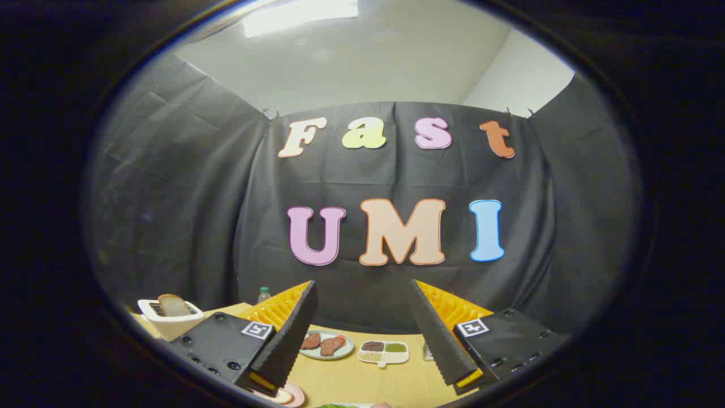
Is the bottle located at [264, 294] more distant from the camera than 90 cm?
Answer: No.
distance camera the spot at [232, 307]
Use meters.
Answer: Close to 0.549 m.
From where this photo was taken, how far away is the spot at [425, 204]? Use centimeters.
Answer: 70.4 cm from the camera.
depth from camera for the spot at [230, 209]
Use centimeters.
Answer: 81.0 cm.
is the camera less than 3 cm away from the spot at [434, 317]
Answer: No.
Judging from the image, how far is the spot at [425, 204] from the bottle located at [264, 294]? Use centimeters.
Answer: That's roughly 70.8 cm.
